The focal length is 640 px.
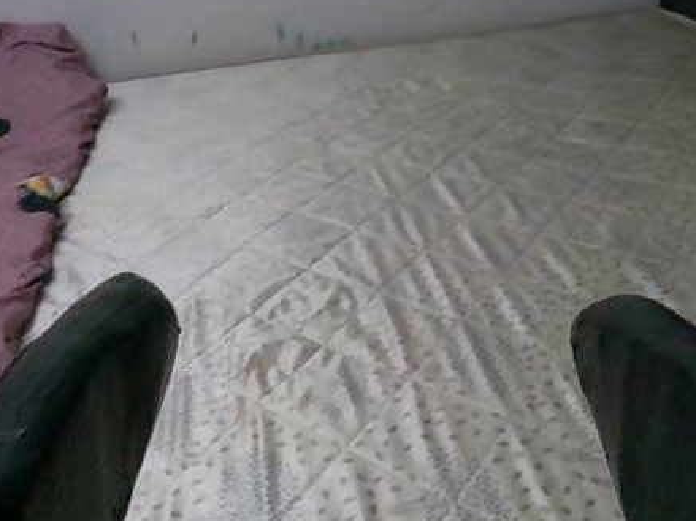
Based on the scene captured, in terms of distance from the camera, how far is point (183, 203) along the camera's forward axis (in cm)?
89.1

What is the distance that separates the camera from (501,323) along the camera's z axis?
2.107 feet

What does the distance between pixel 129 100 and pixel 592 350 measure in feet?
4.151

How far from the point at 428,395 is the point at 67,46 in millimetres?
1055

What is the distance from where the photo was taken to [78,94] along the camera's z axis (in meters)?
1.134

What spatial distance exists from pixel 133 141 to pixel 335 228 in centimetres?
46.1

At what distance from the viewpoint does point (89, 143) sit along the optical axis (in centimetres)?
106.4

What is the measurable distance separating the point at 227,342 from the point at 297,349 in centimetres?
7.3

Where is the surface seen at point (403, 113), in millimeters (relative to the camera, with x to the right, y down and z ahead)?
(91, -245, 1095)

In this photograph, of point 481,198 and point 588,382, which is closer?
point 588,382

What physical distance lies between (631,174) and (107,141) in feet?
2.661

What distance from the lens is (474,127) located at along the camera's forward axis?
1.028m

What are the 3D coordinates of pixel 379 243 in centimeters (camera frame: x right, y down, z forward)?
(3.6, -2.0, 77.5)

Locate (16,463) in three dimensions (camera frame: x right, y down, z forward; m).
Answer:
(-0.031, 0.019, 0.059)

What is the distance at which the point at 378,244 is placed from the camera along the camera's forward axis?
2.532 ft

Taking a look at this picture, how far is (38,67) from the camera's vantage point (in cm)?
117.1

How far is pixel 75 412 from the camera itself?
0.221 ft

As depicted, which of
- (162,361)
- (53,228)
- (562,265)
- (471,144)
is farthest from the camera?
(471,144)

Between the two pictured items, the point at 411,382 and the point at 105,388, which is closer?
the point at 105,388

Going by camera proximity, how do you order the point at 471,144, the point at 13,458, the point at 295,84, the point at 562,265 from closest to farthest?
the point at 13,458 → the point at 562,265 → the point at 471,144 → the point at 295,84

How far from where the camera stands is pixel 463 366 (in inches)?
23.49

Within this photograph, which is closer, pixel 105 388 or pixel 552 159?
pixel 105 388

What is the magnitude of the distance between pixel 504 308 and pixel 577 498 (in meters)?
0.224
